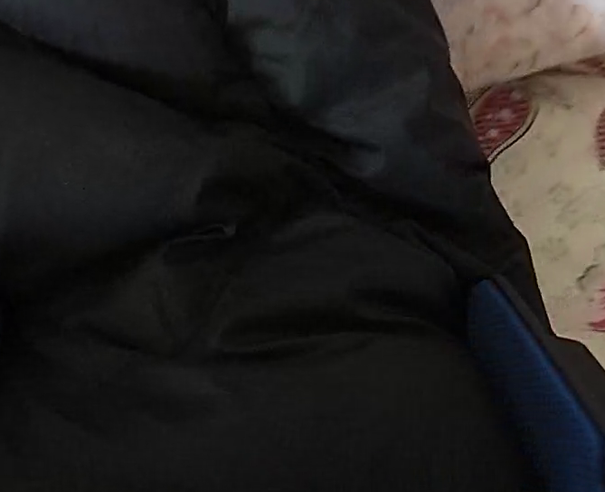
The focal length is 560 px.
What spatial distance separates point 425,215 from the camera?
4.61 inches

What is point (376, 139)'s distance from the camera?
111 millimetres

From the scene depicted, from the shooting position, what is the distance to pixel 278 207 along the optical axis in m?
0.114

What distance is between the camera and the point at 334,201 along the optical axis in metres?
0.118

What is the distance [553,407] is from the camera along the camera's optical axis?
3.27 inches

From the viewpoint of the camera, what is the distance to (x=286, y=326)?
10.4 centimetres

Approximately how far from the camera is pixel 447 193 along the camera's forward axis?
11.4 centimetres

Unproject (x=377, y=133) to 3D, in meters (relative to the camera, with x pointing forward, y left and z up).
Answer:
(0.110, -0.015, 0.022)

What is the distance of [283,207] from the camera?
0.114 m

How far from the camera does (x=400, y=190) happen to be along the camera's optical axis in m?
0.114
